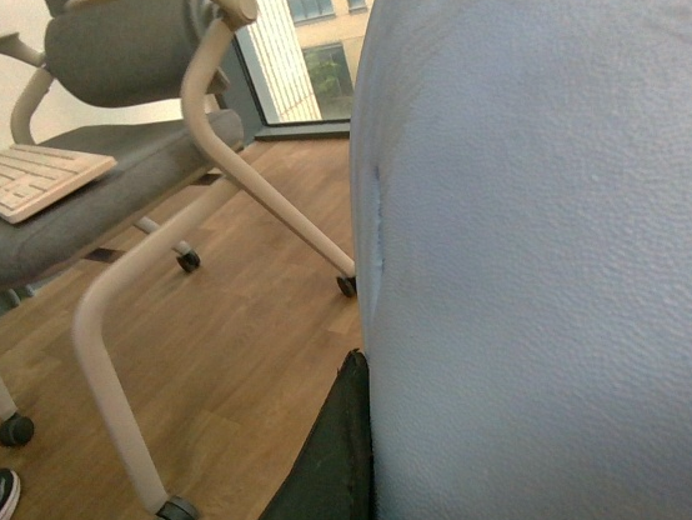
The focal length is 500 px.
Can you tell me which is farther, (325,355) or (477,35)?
(325,355)

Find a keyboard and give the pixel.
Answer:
[24, 180]

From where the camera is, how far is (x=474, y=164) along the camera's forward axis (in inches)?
2.54

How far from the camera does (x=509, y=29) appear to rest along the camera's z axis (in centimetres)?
6.5

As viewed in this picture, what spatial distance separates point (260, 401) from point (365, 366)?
80.3 centimetres

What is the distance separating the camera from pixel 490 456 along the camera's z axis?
0.202 feet

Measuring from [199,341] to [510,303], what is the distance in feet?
3.369

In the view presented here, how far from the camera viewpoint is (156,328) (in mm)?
1106

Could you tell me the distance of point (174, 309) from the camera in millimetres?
1148

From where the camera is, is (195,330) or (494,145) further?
(195,330)

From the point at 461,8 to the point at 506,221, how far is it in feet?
0.107

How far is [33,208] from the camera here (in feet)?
1.880

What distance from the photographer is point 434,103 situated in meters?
0.069

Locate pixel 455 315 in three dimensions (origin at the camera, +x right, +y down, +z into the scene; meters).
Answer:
(0.014, 0.007, 0.066)

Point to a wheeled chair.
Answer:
(119,169)

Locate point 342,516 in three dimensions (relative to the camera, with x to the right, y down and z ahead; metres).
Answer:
(0.000, 0.031, 0.059)

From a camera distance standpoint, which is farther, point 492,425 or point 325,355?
point 325,355

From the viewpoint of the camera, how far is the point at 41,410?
97.2cm

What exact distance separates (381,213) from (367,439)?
0.032 m
